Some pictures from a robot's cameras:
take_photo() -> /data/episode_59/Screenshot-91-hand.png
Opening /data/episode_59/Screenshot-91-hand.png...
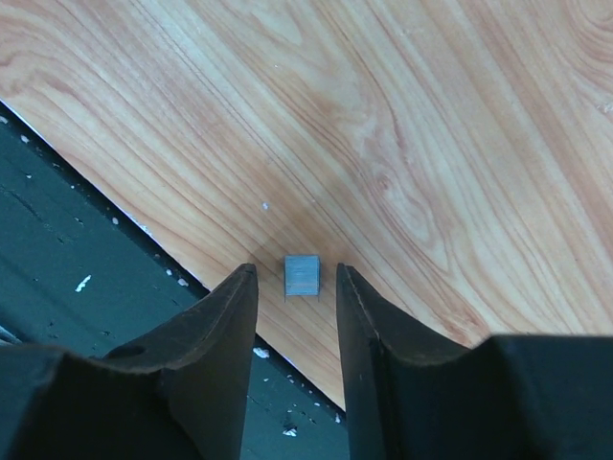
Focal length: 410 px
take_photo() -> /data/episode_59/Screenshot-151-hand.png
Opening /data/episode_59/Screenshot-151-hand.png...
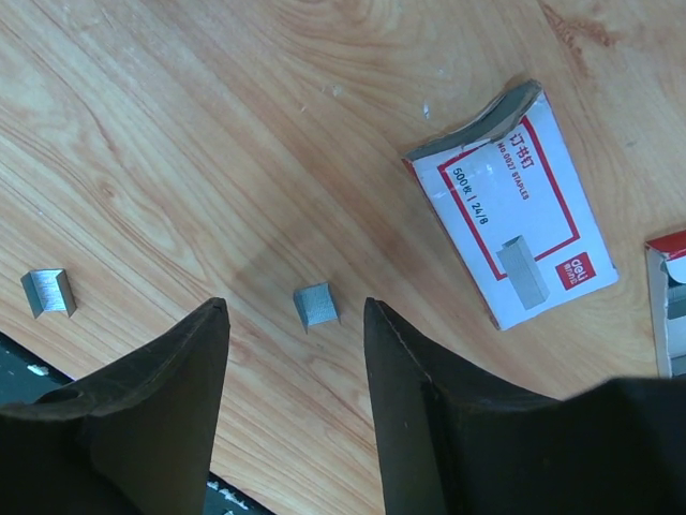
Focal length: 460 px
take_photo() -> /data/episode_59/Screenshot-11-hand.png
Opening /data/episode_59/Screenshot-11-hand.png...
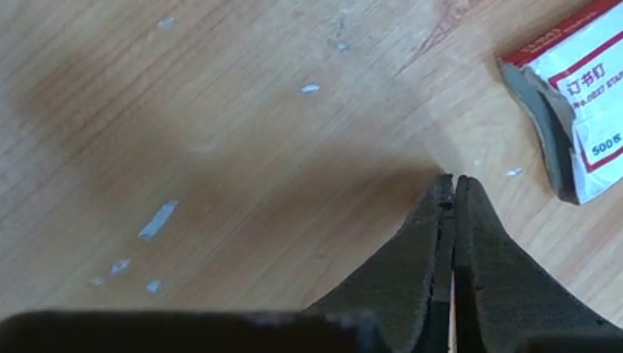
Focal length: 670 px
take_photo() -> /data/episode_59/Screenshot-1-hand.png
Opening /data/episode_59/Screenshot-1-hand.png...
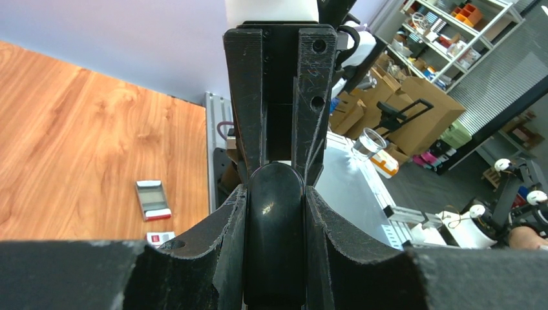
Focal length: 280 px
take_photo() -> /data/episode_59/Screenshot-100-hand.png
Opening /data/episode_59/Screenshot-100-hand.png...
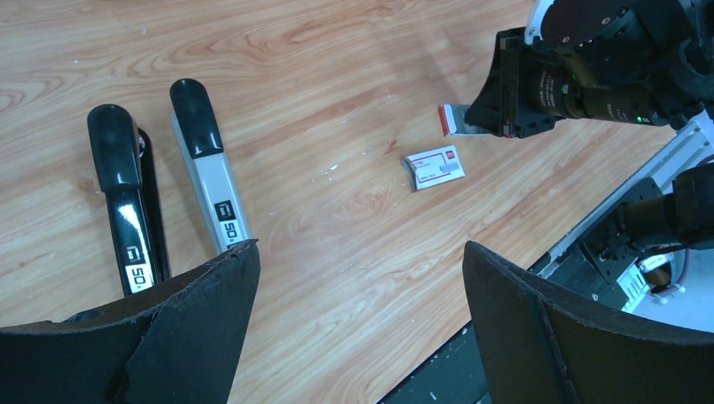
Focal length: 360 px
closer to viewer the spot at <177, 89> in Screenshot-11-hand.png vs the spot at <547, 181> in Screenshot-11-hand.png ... the spot at <177, 89> in Screenshot-11-hand.png
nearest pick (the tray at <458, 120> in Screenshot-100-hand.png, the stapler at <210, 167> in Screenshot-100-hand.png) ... the stapler
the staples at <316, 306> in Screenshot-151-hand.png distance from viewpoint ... 0.16 metres
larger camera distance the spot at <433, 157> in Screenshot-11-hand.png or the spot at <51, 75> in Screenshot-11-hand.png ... the spot at <433, 157> in Screenshot-11-hand.png
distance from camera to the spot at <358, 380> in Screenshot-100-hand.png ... 0.33 metres
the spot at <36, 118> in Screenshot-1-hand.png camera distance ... 0.43 metres
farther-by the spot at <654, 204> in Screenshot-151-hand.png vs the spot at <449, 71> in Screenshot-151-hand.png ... 0.02 metres
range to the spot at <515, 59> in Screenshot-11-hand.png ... 0.14 metres
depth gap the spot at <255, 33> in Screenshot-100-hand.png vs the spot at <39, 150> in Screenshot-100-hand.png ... 0.09 metres
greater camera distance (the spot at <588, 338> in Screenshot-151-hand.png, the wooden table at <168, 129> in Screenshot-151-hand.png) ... the spot at <588, 338> in Screenshot-151-hand.png
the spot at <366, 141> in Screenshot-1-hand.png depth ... 0.87 metres
